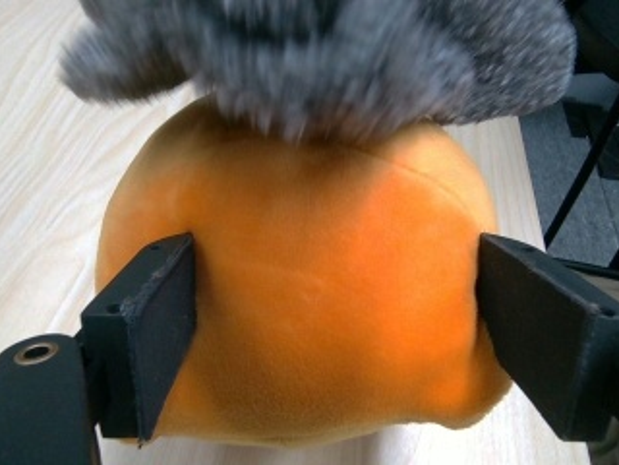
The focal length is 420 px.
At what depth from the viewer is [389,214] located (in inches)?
3.26

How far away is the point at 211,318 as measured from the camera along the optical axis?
87mm

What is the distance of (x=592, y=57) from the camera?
0.282 meters

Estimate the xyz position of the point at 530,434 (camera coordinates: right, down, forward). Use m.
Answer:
(0.086, 0.079, 0.165)

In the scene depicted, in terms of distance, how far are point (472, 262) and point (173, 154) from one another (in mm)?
70

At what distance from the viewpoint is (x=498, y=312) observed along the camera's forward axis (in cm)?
8.9

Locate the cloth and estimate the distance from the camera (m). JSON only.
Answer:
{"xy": [324, 59], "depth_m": 0.076}

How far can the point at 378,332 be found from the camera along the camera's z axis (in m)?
0.081

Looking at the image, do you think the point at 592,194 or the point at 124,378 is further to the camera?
the point at 592,194

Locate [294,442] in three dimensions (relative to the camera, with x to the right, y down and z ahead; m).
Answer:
(-0.003, 0.047, 0.094)

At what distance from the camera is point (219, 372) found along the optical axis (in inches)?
3.44

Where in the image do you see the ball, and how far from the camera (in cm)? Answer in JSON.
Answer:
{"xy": [324, 291], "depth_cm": 8.1}

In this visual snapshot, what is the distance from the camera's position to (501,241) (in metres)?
0.091

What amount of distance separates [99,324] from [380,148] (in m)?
0.059

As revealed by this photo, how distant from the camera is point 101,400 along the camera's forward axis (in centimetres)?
6.3

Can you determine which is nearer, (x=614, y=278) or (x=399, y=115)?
(x=399, y=115)

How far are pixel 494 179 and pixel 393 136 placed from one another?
187mm

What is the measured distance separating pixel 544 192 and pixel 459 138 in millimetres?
1020
